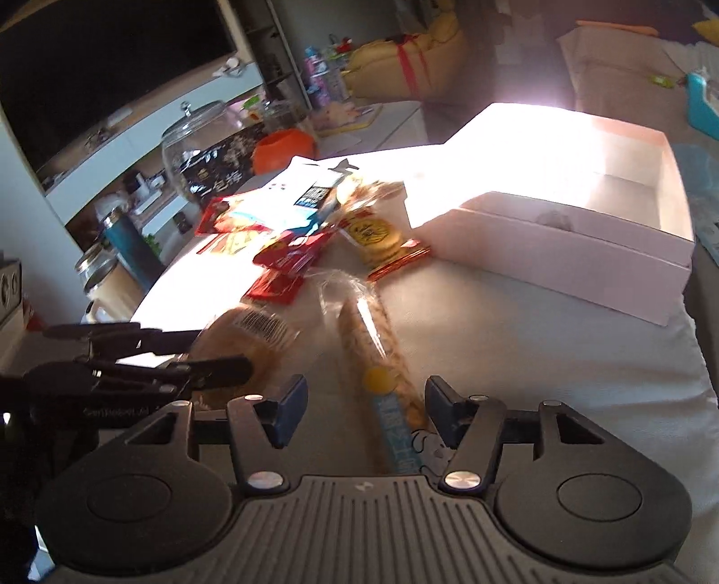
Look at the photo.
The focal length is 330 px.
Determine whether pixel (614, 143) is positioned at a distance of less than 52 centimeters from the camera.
Yes.

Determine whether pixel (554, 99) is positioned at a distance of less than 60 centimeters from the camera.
No.

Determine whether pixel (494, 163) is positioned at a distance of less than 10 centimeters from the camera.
No.

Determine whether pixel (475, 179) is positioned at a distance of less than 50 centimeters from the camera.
Yes.

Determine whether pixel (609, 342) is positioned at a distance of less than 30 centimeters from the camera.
Yes.

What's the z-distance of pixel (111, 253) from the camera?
22.3 inches.

